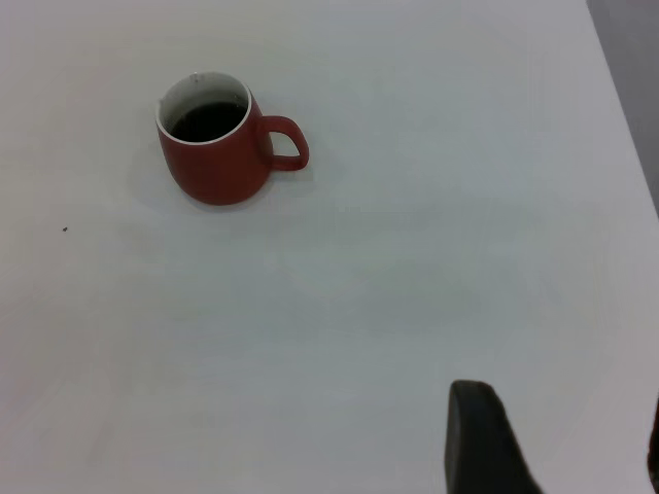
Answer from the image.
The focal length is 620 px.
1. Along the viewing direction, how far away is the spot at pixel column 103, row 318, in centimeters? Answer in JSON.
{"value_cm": 52.1}
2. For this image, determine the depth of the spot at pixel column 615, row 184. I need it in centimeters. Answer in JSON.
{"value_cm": 56.3}
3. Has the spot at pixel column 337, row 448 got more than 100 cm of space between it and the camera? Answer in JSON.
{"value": false}
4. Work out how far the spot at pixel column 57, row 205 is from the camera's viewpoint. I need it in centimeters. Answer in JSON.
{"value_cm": 57.8}
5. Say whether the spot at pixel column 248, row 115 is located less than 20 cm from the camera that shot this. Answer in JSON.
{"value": false}
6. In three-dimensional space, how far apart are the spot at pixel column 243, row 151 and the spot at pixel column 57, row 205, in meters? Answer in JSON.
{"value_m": 0.190}
